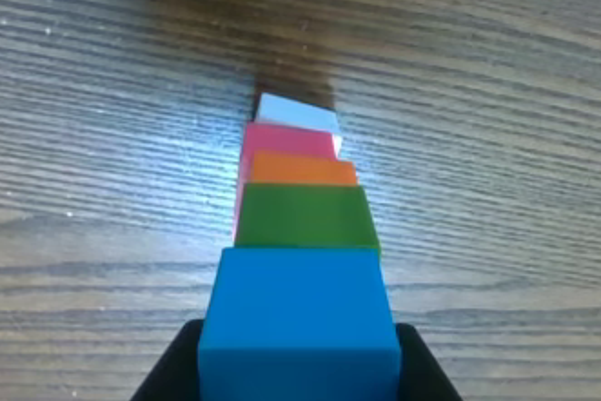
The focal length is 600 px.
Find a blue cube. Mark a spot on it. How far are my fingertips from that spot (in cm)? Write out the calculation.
Where the fingertips would meet: at (296, 357), depth ~ 9.9 cm
Blue cube: at (300, 356), depth ~ 7.6 cm
Ahead = object depth - fingertip depth = 7.6 - 9.9 = -2.3 cm
Right of the fingertips ~ 0.0 cm
Down from the fingertips ~ -0.7 cm
Distance = sqrt(ahead**2 + right**2 + down**2) = sqrt((-2.3)**2 + 0.0**2 + (-0.7)**2) = 2.4 cm
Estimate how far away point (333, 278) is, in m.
0.09
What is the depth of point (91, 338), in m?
0.23
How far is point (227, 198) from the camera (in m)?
0.21
